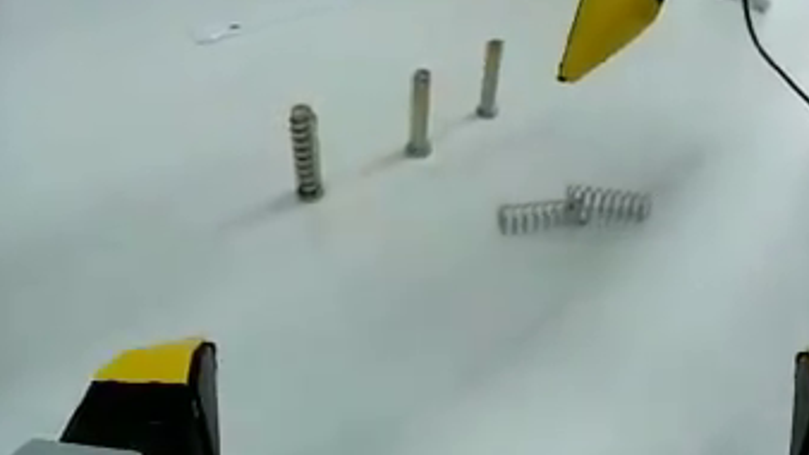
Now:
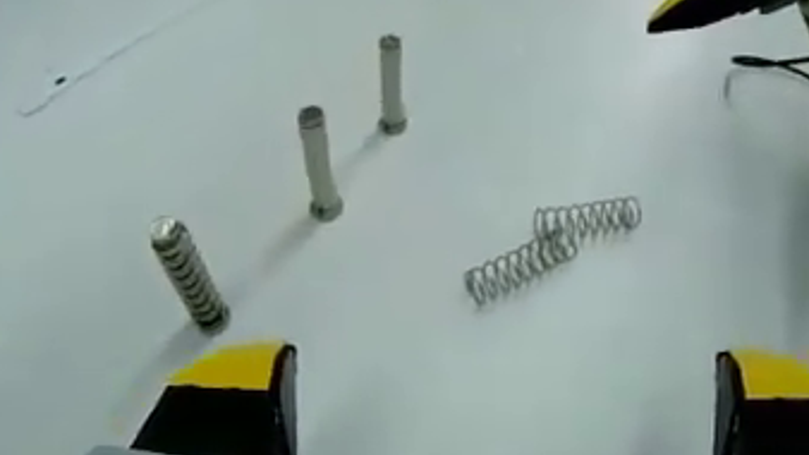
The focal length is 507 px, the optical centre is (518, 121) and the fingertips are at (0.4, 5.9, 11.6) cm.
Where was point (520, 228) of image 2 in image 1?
[555, 195]
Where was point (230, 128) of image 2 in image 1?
[362, 85]
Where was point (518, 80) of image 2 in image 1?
[597, 103]
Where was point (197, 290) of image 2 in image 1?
[308, 164]
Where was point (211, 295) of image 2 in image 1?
[316, 174]
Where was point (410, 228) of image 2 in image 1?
[474, 177]
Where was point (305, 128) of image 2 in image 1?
[416, 82]
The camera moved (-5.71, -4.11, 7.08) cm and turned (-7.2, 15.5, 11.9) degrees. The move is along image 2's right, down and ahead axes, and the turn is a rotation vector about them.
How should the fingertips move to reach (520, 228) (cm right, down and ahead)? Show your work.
Same point in image 1: (555, 195)
Lens distortion: small
Without the rotation = (555, 195) rotated by (7.2, -15.5, -11.9) degrees = (426, 137)
Shift in x = 426 - 520 = -94 px
Pixels from centre = 426 - 518 = -92 px
Depth = (focal length × move right - pixels from centre × move ahead) / shift = (507 × (-5.71) - (-92) × 7.08) / (-94) = (-2894.97 - (-651.36)) / (-94) = -2243.61 / (-94) = 23.9 cm
Right of the camera = (x - centre x) × depth / focal length = (520 - 518) × 23.9 / 507 = 0.1 cm
Down from the camera = (y - centre y) × depth / focal length = (228 - 121) × 23.9 / 507 = 5.0 cm
From the fingertips = (right, down, depth) - fingertips = (0.1, 5.0, 23.9) - (0.4, 5.9, 11.6) = (-0.3, -0.9, 12.3) cm
Would the fingertips close on that exact spot? no
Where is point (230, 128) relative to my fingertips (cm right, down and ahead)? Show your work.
Same point in image 1: (362, 85)
Lens distortion: large, but it has little effect on this depth
Without the rotation = (362, 85) rotated by (7.2, -15.5, -11.9) degrees = (179, 65)
Shift in y = 65 - 128 = -63 px
Pixels from centre = 65 - 121 = -56 px
Depth = (focal length × move down - pixels from centre × move ahead) / shift = (507 × (-4.11) - (-56) × 7.08) / (-63) = (-2083.77 - (-396.48)) / (-63) = -1687.29 / (-63) = 26.8 cm
Right of the camera ≈ -17.1 cm
Down from the camera ≈ 0.4 cm
From the fingertips = (right, down, depth) - fingertips = (-17.1, 0.4, 26.8) - (0.4, 5.9, 11.6) = (-17.5, -5.5, 15.2) cm
Would the fingertips close on that exact spot? no
